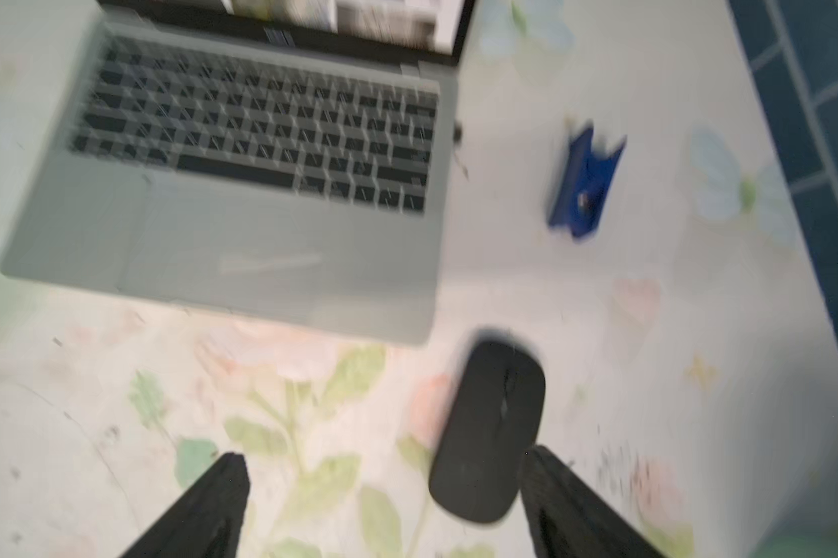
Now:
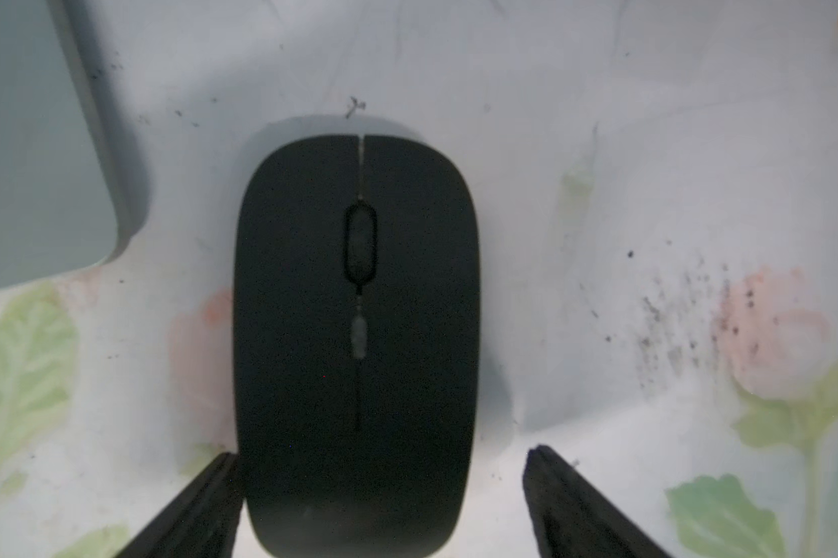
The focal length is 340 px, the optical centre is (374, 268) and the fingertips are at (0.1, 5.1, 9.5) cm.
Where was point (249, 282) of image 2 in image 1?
[464, 377]
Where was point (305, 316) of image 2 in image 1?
[480, 397]
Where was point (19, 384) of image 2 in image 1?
[354, 376]
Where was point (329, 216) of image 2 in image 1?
[499, 368]
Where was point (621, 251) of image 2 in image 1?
[594, 427]
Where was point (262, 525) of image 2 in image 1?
[436, 473]
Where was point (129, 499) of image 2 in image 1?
[368, 443]
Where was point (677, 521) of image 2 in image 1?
out of view
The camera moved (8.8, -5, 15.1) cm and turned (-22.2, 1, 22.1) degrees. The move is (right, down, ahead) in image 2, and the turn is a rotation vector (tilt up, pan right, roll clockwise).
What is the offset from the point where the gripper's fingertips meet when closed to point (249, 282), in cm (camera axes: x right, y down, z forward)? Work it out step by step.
Same point in image 1: (464, 377)
Lens distortion: small
Corrected for the turn = (464, 377) rotated by (22.2, -1, -22.1) degrees = (464, 206)
Disparity in x = 464 − 249 = 215 px
Pixels from centre = 464 − 374 = 90 px
Depth = (focal length × move right − pixels from centre × move ahead) / disparity = (340 × 8.8 − 90 × 15.1) / 215 = (2992 − 1359) / 215 = 1633 / 215 = 7.6 cm
Right of the camera = (x − centre x) × depth / focal length = (249 − 374) × 7.6 / 340 = -2.8 cm
Down from the camera = (y − centre y) × depth / focal length = (282 − 268) × 7.6 / 340 = 0.3 cm
From the fingertips = (right, down, depth) − fingertips = (-2.8, 0.3, 7.6) − (0.1, 5.1, 9.5) = (-2.9, -4.8, -1.9) cm
Between the fingers? no
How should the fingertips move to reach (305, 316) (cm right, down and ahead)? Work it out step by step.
Same point in image 1: (480, 397)
Lens distortion: small
Corrected for the turn = (480, 397) rotated by (22.2, -1, -22.1) degrees = (483, 217)
Disparity in x = 483 − 305 = 178 px
Pixels from centre = 483 − 374 = 109 px
Depth = (focal length × move right − pixels from centre × move ahead) / disparity = (340 × 8.8 − 109 × 15.1) / 178 = (2992 − 1645.9) / 178 = 1346.1 / 178 = 7.6 cm
Right of the camera = (x − centre x) × depth / focal length = (305 − 374) × 7.6 / 340 = -1.5 cm
Down from the camera = (y − centre y) × depth / focal length = (316 − 268) × 7.6 / 340 = 1.1 cm
From the fingertips = (right, down, depth) − fingertips = (-1.5, 1.1, 7.6) − (0.1, 5.1, 9.5) = (-1.6, -4.0, -1.9) cm
Between the fingers? no
